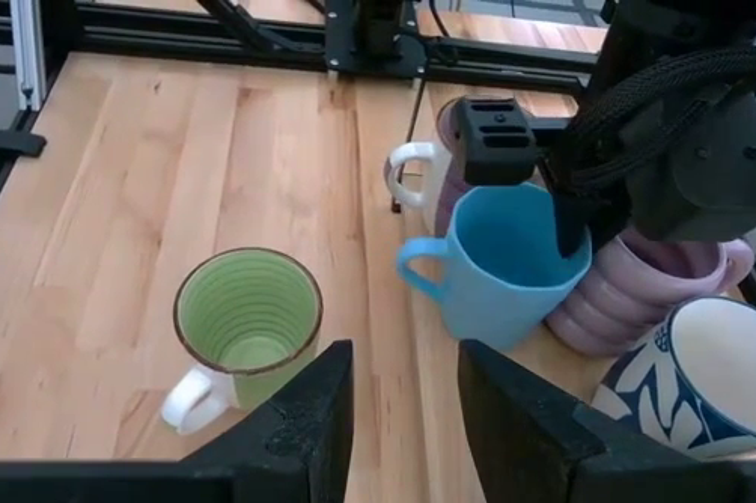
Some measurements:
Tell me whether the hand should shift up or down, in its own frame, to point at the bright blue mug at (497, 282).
down
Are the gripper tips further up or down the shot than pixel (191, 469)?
up
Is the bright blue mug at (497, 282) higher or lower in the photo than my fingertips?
higher
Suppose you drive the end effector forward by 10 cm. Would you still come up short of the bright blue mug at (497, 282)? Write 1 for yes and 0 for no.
1
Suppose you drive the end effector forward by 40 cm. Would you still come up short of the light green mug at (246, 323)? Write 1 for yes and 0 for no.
0
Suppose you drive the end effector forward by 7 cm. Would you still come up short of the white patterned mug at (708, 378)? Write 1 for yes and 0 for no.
1
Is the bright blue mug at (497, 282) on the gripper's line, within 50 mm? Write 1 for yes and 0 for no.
0
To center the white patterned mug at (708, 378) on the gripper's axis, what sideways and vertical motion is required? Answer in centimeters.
right: 17.3 cm, down: 8.7 cm
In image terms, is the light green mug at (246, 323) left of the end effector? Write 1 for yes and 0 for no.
1
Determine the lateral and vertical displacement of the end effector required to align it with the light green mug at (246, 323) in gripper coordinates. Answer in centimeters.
left: 10.0 cm, down: 10.7 cm
